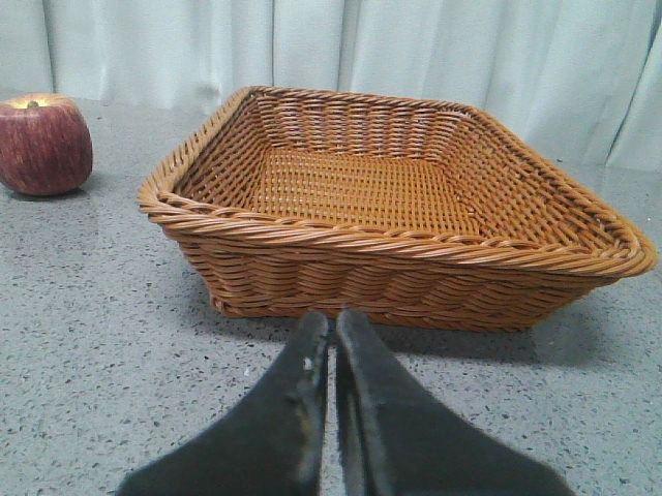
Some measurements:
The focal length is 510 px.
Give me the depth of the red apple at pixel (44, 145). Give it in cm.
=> 34.3 cm
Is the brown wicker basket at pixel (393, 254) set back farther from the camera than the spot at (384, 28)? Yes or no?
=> no
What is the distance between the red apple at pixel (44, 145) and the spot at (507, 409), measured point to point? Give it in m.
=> 0.322 m
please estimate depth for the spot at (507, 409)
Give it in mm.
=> 225 mm
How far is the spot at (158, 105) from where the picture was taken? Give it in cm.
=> 65.5 cm
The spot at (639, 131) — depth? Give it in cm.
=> 61.8 cm
